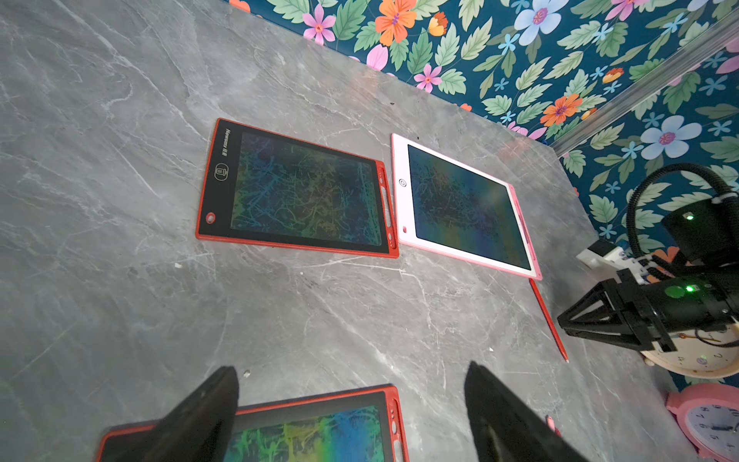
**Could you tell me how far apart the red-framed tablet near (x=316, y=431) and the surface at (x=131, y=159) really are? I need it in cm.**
28.2 centimetres

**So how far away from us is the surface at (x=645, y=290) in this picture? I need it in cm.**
31.5 centimetres

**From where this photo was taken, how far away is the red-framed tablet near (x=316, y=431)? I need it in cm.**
21.1 centimetres

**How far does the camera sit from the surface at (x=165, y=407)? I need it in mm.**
182 millimetres

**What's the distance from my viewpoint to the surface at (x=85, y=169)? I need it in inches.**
8.7 inches

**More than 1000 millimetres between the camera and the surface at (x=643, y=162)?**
Nope

